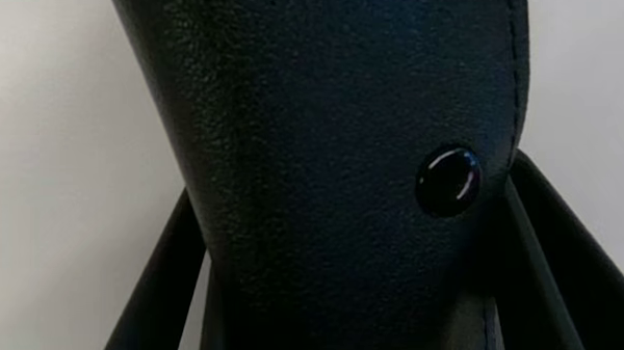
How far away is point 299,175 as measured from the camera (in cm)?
9.3

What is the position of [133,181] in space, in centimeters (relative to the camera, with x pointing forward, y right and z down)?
(13.7, -3.6, 0.1)

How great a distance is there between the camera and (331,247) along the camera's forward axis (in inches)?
3.90

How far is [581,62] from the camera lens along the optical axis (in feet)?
0.46

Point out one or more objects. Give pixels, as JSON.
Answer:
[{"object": "long matte-black textured glasses case", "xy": [315, 61]}]

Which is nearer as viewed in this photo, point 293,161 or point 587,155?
point 293,161

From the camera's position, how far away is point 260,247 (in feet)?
0.32

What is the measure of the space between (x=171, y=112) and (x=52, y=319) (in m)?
0.07

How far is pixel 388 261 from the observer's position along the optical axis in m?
0.10

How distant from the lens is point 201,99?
89 millimetres

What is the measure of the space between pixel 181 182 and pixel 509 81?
0.227 ft

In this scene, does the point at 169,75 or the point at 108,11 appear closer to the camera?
the point at 169,75

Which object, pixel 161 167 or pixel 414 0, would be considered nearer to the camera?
pixel 414 0

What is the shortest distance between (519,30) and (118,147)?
0.08 metres

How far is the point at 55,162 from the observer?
13.4 cm

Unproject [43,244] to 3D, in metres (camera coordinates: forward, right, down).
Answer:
(0.138, -0.055, 0.014)

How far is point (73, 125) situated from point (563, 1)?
0.333 ft

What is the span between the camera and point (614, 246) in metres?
0.15
